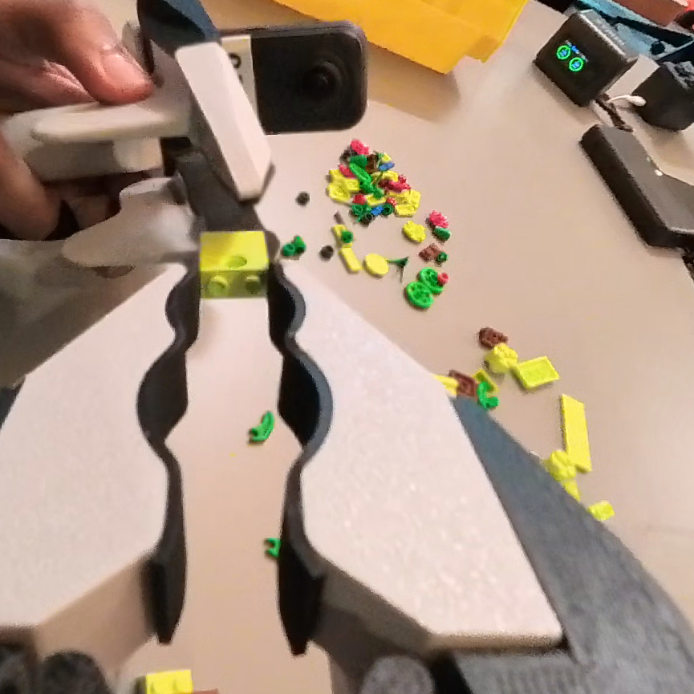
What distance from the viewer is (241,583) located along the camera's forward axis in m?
0.258

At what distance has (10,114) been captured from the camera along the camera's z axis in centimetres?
20.9

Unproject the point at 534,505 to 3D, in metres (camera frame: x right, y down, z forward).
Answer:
(0.021, 0.019, 0.083)

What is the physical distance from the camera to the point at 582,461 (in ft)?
1.329

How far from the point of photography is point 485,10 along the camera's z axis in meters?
0.536

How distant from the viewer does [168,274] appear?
11.8 cm

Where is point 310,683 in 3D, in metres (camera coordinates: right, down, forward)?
(-0.017, 0.129, 0.254)

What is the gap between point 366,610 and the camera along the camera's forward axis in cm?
7.0

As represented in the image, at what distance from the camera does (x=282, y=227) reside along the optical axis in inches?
14.87

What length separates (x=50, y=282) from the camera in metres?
0.275

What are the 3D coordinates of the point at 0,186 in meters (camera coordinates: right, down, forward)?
(-0.119, -0.055, 0.201)

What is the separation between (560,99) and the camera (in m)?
0.698
